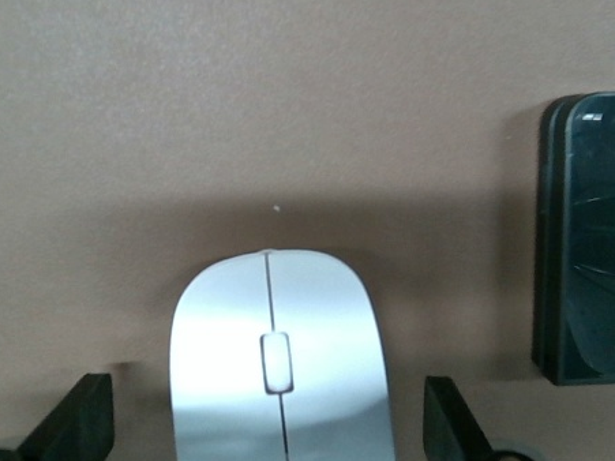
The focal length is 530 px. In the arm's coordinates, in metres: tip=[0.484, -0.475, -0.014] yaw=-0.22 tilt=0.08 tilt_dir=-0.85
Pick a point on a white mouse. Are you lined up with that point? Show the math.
White mouse: at (281, 400)
Spot straight below the gripper: (269, 388)
Offset right in the image ≈ 0.003 m
Offset up in the image ≈ 0.010 m, after correcting for the viewing angle (in raw pixels, the point is below the landing spot)
Image right, in the arm's axes = (cos(yaw), sin(yaw)) = (cos(-0.22), sin(-0.22)) = (0.976, -0.218)
Image up, in the arm's axes = (-sin(yaw), cos(yaw)) = (0.218, 0.976)
Move = offset right × image right + offset up × image up = 0.003 × (0.976, -0.218) + 0.010 × (0.218, 0.976) = (0.005, 0.009) m
Goal = tip + move = (0.484, -0.475) + (0.005, 0.009) = (0.489, -0.466) m
Distance to move = √(0.005² + 0.009²) = 0.010 m
Lined up (within 0.02 m)? 0.010 < 0.02, so yes
